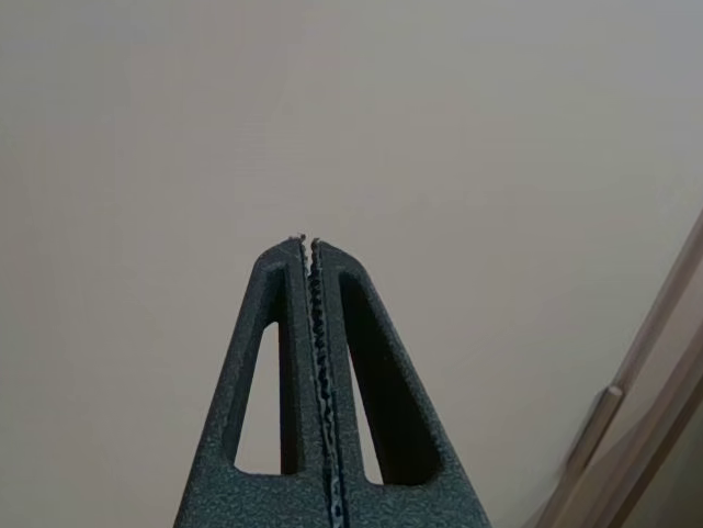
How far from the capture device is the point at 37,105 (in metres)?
0.498

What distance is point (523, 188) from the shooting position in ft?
1.998

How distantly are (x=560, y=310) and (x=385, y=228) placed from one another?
0.648 feet

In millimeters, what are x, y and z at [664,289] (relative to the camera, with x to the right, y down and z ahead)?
(280, 25, 694)

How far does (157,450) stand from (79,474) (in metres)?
0.096

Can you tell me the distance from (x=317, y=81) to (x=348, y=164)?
0.072m

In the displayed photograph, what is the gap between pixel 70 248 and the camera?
0.568 meters

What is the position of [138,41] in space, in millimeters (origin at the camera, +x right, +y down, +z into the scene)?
(-152, -158, 488)

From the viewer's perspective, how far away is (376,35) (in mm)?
519

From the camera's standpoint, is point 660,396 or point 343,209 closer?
point 343,209

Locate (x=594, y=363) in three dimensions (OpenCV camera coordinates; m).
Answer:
(0.235, 0.100, 0.737)

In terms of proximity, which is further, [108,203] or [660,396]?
[660,396]

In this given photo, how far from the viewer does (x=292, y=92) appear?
0.530 meters

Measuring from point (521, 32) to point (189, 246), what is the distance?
0.302 meters

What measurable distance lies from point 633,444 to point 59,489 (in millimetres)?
623

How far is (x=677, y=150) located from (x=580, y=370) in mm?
236

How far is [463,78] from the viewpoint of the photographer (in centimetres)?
54.8

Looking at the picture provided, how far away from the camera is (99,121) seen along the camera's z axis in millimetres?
513

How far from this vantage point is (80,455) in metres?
0.704

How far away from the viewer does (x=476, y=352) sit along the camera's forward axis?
2.317ft
